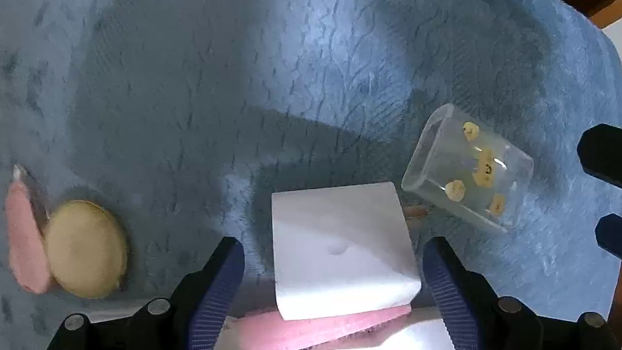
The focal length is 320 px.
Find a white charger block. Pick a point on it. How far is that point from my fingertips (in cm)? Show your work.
Where the fingertips would meet: pixel (330, 243), depth ~ 13.1 cm
White charger block: pixel (342, 247), depth ~ 11.2 cm
Ahead = object depth - fingertip depth = 11.2 - 13.1 = -1.9 cm
Right of the fingertips ~ 0.5 cm
Down from the fingertips ~ -0.3 cm
Total distance = sqrt(ahead**2 + right**2 + down**2) = sqrt((-1.9)**2 + 0.5**2 + (-0.3)**2) = 2.0 cm
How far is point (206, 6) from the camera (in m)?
0.15
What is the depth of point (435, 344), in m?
0.13
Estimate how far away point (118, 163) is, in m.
0.14
